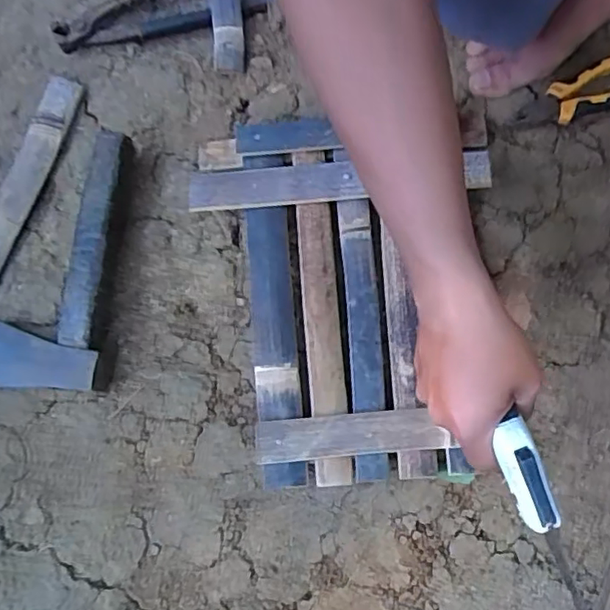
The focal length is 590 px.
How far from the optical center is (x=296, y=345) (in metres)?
0.555

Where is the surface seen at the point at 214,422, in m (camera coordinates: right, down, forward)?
(-0.083, 0.115, 0.568)

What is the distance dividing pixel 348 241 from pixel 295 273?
6.1cm

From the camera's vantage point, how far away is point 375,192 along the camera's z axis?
38.0 centimetres

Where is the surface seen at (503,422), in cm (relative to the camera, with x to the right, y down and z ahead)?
(13.7, 8.1, 38.0)

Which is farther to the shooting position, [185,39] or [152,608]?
[185,39]

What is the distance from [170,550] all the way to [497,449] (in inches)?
12.91

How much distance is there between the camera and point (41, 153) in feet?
2.208

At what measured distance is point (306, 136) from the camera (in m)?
0.589

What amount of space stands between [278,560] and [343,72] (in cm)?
40.3

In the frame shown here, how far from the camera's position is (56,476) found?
57.8 centimetres

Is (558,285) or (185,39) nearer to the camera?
(558,285)

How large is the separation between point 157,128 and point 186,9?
15.3 centimetres

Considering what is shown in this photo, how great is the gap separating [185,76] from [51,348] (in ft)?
1.062

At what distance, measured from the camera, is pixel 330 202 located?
591 millimetres

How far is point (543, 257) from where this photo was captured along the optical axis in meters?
0.571

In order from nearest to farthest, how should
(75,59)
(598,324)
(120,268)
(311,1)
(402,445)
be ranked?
(311,1), (402,445), (598,324), (120,268), (75,59)

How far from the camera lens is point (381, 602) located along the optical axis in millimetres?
500

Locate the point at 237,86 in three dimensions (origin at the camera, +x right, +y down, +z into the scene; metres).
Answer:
(-0.065, -0.227, 0.683)

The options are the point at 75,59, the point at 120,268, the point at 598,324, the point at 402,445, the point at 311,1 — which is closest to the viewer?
the point at 311,1

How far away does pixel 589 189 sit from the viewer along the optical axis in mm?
579

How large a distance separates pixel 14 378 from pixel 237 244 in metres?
0.247

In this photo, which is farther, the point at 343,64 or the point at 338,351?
the point at 338,351
